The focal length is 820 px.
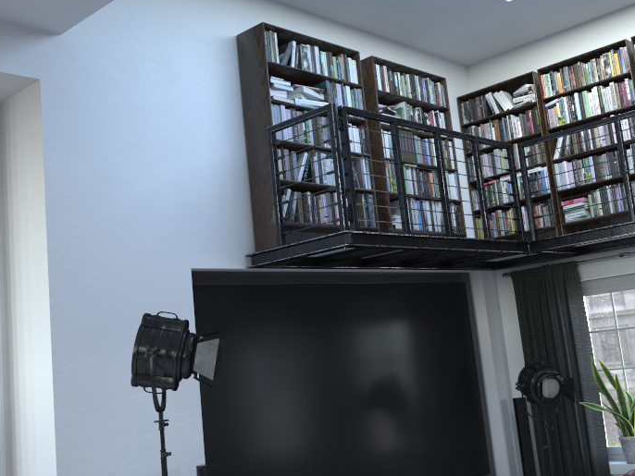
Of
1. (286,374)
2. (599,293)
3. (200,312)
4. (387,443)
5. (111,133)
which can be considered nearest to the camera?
(111,133)

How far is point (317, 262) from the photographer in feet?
20.0

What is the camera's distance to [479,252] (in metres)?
6.21

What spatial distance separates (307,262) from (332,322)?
599 millimetres

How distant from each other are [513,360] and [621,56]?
2961 millimetres

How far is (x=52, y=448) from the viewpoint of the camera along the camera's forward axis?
4.53 metres

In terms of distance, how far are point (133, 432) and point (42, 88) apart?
2.06 metres

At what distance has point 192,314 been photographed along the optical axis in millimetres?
5289

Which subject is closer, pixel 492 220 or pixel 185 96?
pixel 185 96

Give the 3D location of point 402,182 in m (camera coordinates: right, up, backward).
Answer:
(0.58, 0.38, -5.57)

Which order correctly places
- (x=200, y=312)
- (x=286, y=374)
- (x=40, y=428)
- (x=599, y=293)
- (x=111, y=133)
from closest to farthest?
(x=40, y=428)
(x=111, y=133)
(x=200, y=312)
(x=286, y=374)
(x=599, y=293)

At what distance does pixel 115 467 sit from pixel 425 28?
4475mm

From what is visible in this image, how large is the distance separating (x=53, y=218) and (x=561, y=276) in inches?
179

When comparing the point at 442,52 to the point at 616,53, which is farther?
the point at 442,52

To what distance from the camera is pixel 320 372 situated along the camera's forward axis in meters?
6.18

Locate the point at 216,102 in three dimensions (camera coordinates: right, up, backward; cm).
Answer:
(-71, 95, -575)

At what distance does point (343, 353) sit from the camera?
252 inches

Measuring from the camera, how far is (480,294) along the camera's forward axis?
776 centimetres

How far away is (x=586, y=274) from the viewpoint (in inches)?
286

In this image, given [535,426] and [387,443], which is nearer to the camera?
[387,443]

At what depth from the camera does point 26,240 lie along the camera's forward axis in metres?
4.84

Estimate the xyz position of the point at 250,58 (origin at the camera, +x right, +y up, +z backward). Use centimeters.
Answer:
(-48, 129, -586)

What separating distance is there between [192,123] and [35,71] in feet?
3.65
